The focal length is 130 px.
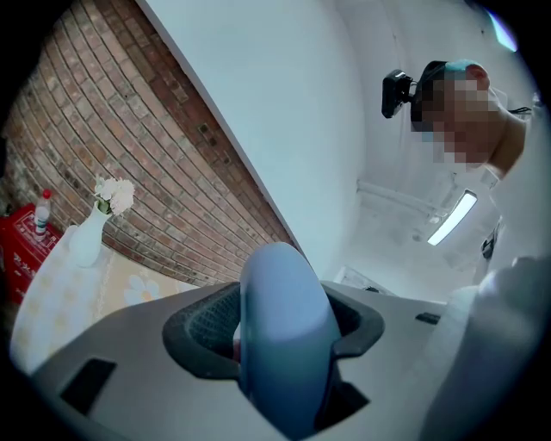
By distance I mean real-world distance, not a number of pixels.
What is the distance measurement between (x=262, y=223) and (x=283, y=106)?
32.56 inches

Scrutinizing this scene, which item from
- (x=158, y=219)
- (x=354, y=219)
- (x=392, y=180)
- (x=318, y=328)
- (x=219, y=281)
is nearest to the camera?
(x=318, y=328)

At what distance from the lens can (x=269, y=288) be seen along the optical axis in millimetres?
94

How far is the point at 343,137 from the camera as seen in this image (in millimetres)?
1158

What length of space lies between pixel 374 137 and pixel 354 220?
1.789 metres

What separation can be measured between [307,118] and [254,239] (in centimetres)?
99.3

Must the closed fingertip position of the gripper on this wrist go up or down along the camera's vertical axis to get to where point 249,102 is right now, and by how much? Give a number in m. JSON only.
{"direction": "up", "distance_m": 0.595}

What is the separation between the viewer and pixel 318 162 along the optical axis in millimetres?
1003

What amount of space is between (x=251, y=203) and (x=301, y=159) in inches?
18.63

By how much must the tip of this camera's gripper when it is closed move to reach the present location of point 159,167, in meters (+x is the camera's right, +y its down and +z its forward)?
(-0.544, -0.293, 0.350)

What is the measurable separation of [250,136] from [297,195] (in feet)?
1.822

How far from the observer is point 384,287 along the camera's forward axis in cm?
280.7

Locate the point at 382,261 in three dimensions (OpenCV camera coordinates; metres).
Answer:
(2.731, 1.078, 2.691)

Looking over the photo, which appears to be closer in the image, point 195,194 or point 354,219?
point 195,194

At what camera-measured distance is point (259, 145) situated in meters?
0.611

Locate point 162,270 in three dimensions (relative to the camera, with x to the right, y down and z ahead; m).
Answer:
(-0.702, 0.315, 0.625)

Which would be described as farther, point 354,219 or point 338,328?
point 354,219

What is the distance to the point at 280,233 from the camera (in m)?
1.283

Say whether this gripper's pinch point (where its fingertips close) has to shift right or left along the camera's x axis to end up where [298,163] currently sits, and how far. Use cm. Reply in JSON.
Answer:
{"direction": "right", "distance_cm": 14.9}

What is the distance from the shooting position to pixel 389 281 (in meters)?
2.666

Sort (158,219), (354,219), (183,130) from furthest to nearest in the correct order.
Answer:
(354,219) > (158,219) > (183,130)

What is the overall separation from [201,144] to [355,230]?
139.10 inches

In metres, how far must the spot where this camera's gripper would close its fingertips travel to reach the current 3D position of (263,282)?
0.021

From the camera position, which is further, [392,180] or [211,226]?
[392,180]

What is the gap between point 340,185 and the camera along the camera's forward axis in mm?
1494

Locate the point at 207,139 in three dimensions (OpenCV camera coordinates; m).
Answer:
(-0.342, -0.406, 0.554)

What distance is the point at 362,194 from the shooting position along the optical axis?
2126 mm
